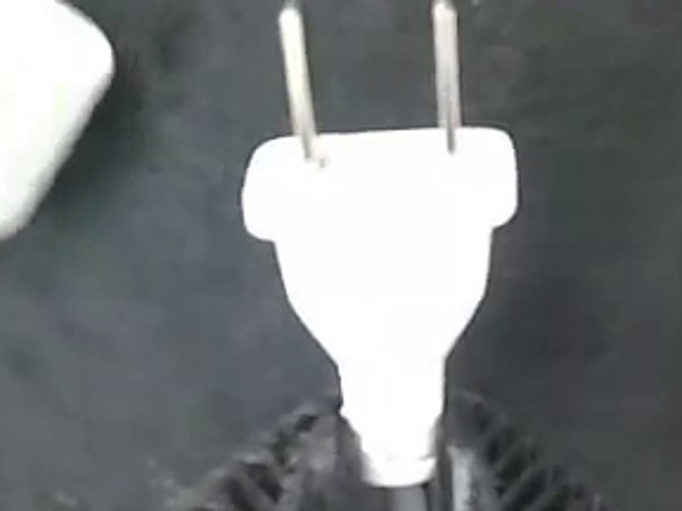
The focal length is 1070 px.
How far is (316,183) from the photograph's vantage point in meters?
0.110

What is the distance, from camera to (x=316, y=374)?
147 millimetres

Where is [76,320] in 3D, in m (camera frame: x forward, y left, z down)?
(0.148, 0.035, 0.009)

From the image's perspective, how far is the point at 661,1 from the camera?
132 millimetres

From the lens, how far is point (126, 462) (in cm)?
15.2

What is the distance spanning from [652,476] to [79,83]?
9.1 centimetres

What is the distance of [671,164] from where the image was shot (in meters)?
0.136

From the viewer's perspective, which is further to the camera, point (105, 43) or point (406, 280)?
point (105, 43)

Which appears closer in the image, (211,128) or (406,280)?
(406,280)

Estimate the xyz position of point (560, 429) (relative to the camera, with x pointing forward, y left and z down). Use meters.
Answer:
(0.145, -0.030, 0.024)

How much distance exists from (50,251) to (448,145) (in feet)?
0.203

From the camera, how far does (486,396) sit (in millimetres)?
145

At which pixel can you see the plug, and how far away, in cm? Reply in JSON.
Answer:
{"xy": [382, 218], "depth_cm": 10.9}

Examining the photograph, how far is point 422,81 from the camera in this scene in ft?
0.449

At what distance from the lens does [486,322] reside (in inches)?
5.63

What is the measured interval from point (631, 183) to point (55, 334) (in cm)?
7.9
